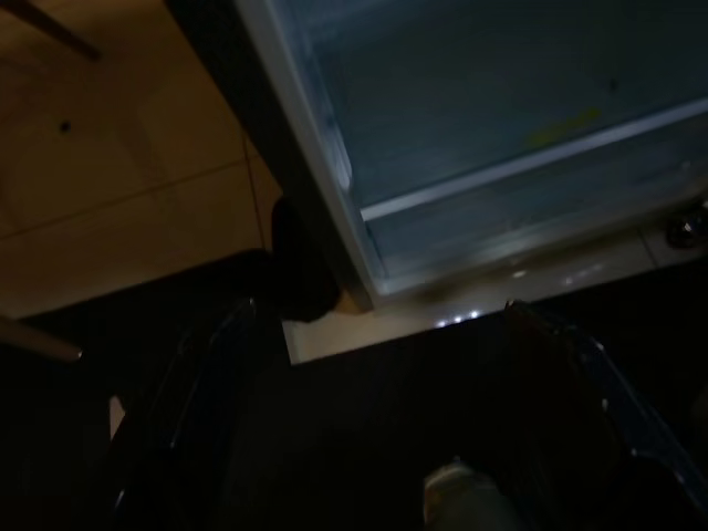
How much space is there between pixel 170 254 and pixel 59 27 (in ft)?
1.66

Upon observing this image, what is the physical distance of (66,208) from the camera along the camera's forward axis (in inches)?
33.52

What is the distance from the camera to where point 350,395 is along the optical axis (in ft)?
2.07

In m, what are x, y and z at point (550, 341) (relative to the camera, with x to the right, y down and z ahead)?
(0.037, 0.016, 0.086)

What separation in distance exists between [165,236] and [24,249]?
29.2 cm

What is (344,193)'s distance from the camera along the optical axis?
13.43 inches

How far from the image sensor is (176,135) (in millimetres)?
861

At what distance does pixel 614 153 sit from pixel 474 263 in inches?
8.71

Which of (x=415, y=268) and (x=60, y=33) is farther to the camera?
(x=60, y=33)

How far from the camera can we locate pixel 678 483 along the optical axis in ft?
0.20

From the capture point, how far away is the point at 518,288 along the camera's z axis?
0.66m

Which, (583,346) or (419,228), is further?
(419,228)

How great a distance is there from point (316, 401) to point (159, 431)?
0.60 m

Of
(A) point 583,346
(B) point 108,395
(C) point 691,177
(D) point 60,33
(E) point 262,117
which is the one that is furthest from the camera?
(D) point 60,33

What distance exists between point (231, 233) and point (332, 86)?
13.96 inches

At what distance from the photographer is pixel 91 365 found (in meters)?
0.72

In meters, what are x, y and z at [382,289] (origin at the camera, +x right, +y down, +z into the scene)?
(0.029, 0.038, 0.587)

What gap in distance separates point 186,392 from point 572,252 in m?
0.68

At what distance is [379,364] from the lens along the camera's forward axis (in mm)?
642

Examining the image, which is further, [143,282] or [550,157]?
[143,282]

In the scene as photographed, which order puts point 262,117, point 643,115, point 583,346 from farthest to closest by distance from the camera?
point 643,115
point 262,117
point 583,346

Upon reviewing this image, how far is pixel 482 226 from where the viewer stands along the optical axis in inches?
21.12

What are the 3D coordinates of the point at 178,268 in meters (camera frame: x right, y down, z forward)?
(-0.310, 0.014, 0.765)
